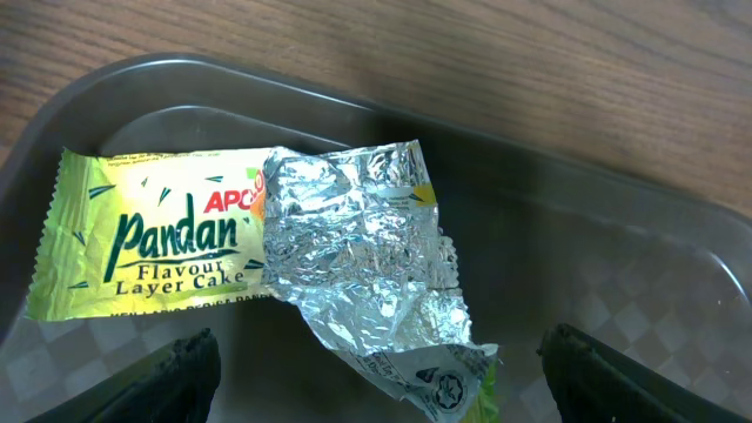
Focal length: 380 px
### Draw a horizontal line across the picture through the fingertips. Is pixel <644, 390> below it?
Yes.

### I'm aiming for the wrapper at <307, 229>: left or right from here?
To grasp the wrapper at <307, 229>, the jaws have to slide left.

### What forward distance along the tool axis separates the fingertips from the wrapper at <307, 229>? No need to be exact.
The fingertips would draw level with the wrapper at <307, 229> after a forward move of 5 centimeters.

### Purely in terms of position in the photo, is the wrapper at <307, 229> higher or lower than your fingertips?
The wrapper at <307, 229> is higher in the photo.

